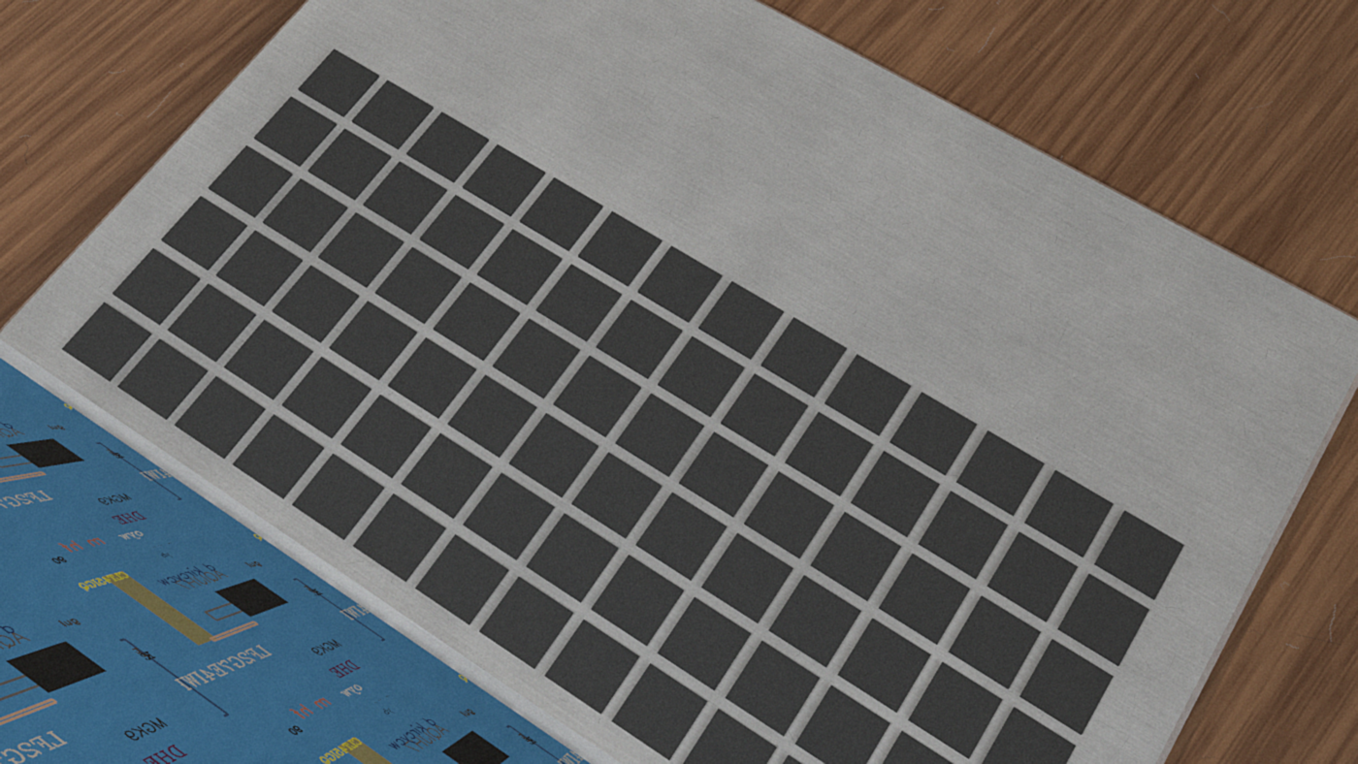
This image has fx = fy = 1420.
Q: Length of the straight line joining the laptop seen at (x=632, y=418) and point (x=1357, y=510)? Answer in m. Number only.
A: 0.185
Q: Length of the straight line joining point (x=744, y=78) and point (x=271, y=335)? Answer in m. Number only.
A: 0.147
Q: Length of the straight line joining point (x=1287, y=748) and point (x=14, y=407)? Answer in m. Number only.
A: 0.312
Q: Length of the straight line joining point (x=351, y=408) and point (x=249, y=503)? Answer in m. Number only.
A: 0.034
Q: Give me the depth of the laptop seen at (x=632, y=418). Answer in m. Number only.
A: 0.357
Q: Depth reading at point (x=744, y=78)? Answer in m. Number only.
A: 0.397
